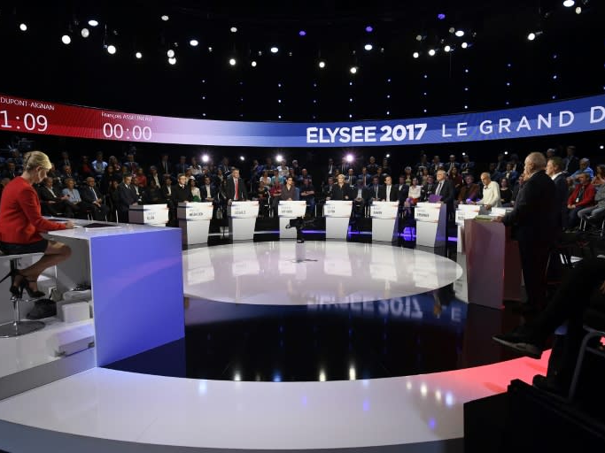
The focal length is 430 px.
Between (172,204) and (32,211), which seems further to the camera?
(172,204)

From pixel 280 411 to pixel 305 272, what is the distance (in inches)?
141

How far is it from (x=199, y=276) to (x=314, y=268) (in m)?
1.56

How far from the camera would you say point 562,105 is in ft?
31.8

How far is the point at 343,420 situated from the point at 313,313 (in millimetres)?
1782

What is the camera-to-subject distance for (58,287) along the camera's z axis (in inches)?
146

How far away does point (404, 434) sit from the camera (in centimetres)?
183

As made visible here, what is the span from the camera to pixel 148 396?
2.17 m

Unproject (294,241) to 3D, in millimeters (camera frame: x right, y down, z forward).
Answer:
(-167, 320, 8788)

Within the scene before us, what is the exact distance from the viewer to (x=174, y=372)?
2.48 metres

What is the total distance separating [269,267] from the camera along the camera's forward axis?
234 inches

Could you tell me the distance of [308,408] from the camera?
82.2 inches

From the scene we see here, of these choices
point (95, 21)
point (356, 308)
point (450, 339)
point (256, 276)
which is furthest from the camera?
point (95, 21)

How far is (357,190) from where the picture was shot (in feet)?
35.0

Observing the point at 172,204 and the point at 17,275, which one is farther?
the point at 172,204

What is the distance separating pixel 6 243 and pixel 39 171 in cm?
55

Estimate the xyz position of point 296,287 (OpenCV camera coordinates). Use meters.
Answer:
(-0.07, 0.68, 4.69)

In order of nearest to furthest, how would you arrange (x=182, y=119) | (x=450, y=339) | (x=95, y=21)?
(x=450, y=339) → (x=95, y=21) → (x=182, y=119)

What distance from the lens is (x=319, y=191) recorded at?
46.7 feet

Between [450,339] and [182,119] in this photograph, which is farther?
[182,119]

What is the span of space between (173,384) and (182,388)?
0.29ft

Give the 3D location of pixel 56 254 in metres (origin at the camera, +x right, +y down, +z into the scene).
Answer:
(-1.84, 0.21, 3.13)

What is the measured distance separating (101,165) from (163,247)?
28.0 ft
